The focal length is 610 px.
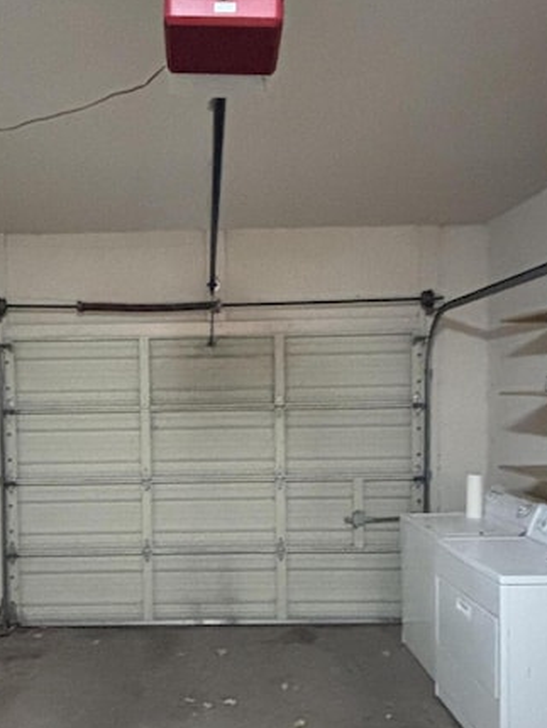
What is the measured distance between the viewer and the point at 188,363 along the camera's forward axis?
408 centimetres

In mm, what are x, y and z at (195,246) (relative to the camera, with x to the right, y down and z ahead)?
(-549, -773, 4138)

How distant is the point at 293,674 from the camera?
3262mm

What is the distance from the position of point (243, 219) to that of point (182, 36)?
2524 millimetres

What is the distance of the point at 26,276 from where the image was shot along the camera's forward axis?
13.2 feet

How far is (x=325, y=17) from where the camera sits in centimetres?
186

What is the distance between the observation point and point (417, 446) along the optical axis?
4.20m

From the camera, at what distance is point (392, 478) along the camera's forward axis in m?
4.17

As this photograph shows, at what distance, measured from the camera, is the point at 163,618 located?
3.95m

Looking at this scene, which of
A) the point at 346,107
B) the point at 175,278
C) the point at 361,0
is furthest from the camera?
the point at 175,278

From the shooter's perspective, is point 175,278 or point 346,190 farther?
point 175,278

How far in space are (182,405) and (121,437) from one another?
18.5 inches

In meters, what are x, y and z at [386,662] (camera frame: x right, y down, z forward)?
(0.63, 1.71, 3.46)

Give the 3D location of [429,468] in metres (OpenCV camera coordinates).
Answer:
(1.01, 0.71, 4.20)

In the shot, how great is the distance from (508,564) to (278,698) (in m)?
1.32

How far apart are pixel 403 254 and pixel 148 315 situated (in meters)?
1.75

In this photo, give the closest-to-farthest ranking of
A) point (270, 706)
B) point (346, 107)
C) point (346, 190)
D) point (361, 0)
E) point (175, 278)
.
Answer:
point (361, 0) < point (346, 107) < point (270, 706) < point (346, 190) < point (175, 278)

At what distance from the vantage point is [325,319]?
420 centimetres

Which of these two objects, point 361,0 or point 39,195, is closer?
point 361,0

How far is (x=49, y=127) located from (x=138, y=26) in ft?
2.66

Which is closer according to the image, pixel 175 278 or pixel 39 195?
pixel 39 195

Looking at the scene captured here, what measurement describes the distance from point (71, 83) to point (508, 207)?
9.10 feet

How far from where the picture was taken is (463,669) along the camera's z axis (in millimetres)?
2751
